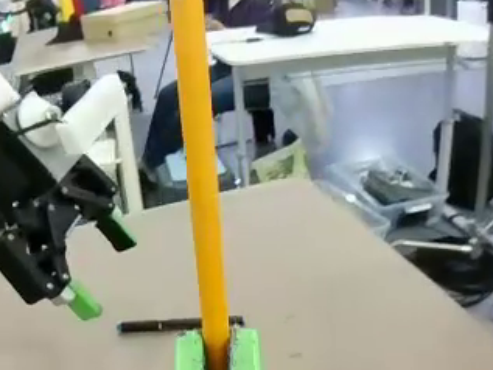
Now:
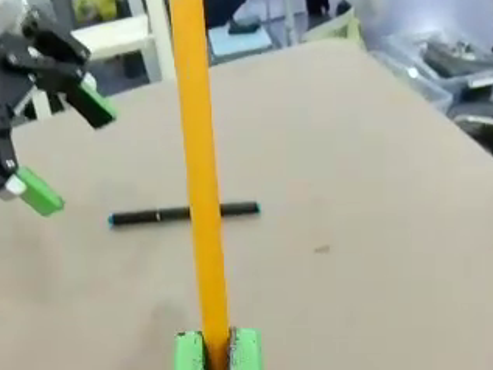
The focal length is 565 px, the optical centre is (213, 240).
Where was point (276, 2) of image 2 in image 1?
[227, 130]
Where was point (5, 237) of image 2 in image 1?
[22, 337]
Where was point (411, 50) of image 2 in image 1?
[352, 178]
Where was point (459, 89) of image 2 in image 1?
[396, 215]
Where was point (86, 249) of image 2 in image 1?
[98, 351]
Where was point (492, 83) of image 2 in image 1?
[428, 208]
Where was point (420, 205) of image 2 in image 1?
[373, 320]
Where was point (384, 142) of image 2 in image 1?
[342, 269]
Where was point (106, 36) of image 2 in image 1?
hidden
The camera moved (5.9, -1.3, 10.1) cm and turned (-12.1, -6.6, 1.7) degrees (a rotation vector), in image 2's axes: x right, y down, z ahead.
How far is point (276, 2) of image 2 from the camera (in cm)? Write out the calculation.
Match in image 1: (227, 130)
Lens distortion: too large to triangulate
Estimated depth ≈ 243.1 cm
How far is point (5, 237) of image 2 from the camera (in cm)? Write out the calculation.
Match in image 1: (22, 337)
Lens distortion: too large to triangulate
Estimated depth ≈ 50.3 cm
